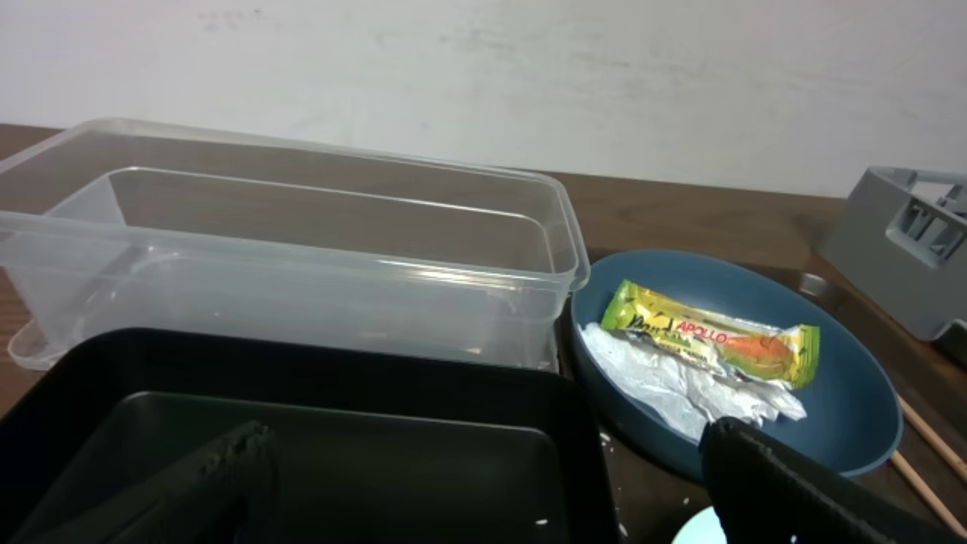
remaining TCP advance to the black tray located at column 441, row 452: 12.7 centimeters
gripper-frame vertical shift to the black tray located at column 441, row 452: down by 13.5 centimeters
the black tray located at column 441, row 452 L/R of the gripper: left
